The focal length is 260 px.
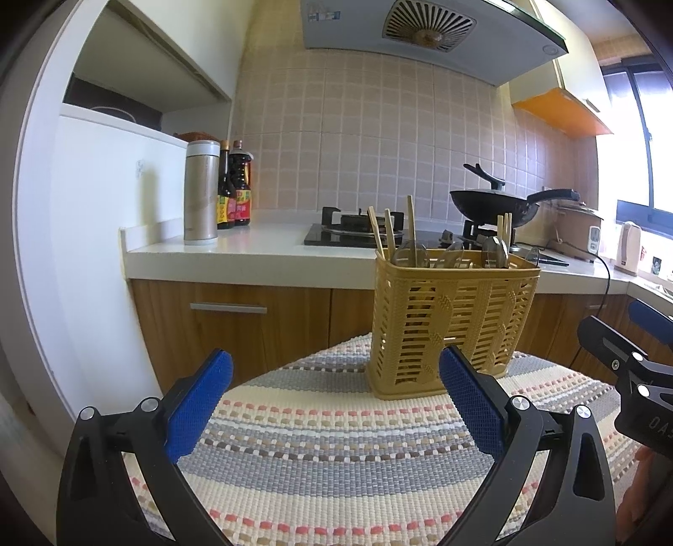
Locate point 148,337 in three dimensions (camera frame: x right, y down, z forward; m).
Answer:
(-0.392, 0.123, 0.426)

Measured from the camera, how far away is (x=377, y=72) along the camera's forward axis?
787 millimetres

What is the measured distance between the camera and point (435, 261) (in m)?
0.276

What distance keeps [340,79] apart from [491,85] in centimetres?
72.8

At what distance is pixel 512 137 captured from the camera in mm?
867

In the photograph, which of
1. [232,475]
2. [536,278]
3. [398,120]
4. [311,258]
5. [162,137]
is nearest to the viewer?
[232,475]

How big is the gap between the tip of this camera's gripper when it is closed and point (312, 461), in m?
0.126

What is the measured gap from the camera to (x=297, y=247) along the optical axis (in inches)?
17.44

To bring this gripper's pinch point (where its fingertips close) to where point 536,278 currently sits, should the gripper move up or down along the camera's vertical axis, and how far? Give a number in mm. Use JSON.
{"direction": "up", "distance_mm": 35}

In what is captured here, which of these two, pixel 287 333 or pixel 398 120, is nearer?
pixel 287 333

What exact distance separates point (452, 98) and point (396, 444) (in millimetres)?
1196

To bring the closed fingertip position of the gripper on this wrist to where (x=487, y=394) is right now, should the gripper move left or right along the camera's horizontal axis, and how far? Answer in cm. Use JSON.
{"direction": "right", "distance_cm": 5.1}

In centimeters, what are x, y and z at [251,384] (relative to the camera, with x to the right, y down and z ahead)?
(-9.5, 11.9, 26.2)

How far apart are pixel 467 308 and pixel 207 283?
38.2 centimetres

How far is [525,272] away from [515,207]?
0.503m

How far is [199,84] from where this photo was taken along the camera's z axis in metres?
0.579

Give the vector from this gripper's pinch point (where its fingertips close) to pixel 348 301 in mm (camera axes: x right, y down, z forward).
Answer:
(21, 3, 289)

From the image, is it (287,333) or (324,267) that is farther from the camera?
(287,333)

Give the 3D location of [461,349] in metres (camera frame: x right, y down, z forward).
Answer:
(0.127, 0.072, 0.233)

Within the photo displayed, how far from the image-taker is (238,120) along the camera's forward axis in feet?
2.689

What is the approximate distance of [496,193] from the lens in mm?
577

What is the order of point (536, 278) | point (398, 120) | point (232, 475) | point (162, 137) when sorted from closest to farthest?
point (232, 475) → point (536, 278) → point (162, 137) → point (398, 120)

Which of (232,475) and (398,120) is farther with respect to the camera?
(398,120)

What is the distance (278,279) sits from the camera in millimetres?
389

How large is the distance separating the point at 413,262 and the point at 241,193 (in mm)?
665

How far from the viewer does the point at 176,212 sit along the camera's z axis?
1.817ft

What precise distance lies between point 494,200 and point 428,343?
1.889 feet
